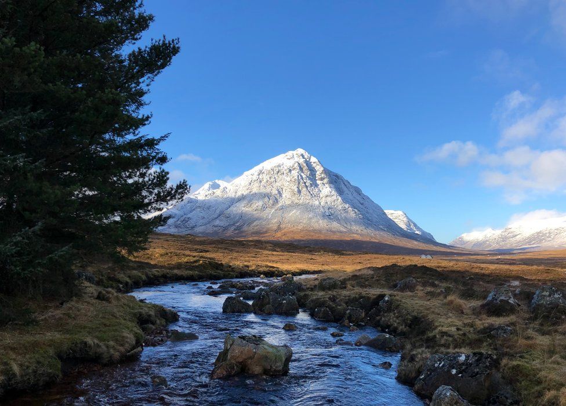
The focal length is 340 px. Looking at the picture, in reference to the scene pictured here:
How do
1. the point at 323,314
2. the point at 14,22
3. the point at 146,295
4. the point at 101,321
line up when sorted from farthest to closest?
the point at 146,295, the point at 323,314, the point at 101,321, the point at 14,22

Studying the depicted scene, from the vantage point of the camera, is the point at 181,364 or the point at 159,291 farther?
the point at 159,291

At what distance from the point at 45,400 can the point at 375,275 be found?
1450 inches

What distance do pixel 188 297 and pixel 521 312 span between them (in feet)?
93.5

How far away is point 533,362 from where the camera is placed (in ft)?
39.5

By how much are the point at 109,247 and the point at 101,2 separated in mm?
11079

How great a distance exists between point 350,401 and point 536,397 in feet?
19.2

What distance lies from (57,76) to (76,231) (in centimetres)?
629

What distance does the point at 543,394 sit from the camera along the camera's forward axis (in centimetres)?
1051

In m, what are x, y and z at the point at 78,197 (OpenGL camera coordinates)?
(-8.69, 0.23, -14.38)

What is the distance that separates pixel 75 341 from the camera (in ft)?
44.7

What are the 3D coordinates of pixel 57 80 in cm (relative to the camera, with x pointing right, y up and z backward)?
(-903, 490, -1352)

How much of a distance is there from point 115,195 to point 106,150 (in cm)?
225

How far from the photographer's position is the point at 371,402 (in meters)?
12.1

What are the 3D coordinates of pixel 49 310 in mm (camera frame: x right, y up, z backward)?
(-10474, -4789, -15141)

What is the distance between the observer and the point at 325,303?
91.5ft

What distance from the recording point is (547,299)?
60.9 feet

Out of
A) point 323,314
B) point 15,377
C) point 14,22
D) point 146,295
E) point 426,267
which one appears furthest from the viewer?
point 426,267

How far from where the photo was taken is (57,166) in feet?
47.6

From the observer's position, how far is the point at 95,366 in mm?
13688

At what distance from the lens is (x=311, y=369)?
49.5 feet

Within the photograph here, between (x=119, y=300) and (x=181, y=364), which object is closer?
(x=181, y=364)

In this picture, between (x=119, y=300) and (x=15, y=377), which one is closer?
(x=15, y=377)
